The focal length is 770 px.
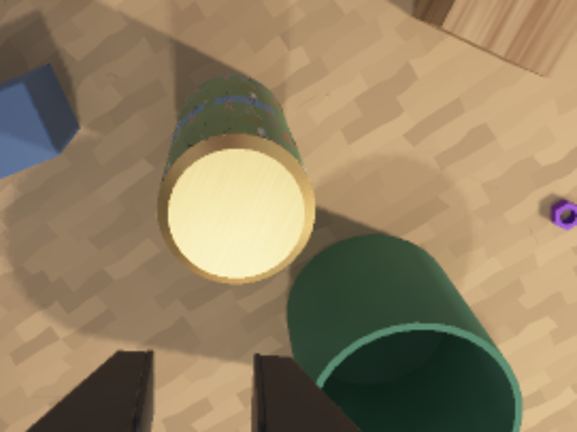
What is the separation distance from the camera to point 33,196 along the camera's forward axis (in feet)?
1.26

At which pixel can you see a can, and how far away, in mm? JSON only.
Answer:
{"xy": [235, 184], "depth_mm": 250}

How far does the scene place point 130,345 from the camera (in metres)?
0.41

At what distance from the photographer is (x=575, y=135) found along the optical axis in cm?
39.7

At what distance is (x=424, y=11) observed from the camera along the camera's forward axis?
1.159 feet

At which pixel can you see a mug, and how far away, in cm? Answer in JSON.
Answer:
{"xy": [409, 375], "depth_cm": 42.7}

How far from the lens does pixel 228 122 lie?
266 millimetres

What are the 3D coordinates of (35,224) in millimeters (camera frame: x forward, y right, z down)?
(388, -131, 4)

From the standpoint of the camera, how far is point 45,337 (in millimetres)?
409

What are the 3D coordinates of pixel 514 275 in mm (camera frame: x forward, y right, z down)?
(419, 117, 31)

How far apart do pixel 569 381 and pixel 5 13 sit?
0.35 meters

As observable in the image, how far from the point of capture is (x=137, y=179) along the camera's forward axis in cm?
38.5

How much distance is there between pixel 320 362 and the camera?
32.2 cm

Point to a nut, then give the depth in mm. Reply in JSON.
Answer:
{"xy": [569, 220], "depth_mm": 408}
